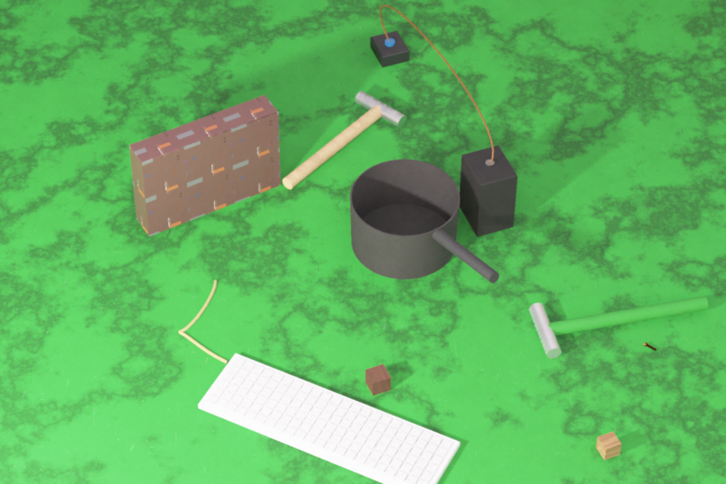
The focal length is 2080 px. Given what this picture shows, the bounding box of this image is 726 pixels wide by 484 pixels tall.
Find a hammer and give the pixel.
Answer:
[346,136]

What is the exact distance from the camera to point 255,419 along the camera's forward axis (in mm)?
3541

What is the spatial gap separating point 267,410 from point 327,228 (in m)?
0.46

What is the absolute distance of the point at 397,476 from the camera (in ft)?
11.35

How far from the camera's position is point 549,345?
11.977ft

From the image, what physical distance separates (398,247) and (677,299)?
0.52 metres

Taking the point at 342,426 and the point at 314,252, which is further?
the point at 314,252

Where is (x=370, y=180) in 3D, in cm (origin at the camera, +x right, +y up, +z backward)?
(1.5, 11.4, -384.9)

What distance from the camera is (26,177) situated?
156.30 inches

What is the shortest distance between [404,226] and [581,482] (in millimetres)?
658

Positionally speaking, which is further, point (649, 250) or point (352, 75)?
point (352, 75)

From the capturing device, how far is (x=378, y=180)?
386.2 cm

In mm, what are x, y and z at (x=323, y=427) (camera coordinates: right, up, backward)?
(-67, -315, -3531)

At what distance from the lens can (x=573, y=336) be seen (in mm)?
3699

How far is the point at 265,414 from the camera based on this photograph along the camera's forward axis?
3.55 metres

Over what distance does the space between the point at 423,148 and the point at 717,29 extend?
2.336 ft

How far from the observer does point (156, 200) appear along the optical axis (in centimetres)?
380.9
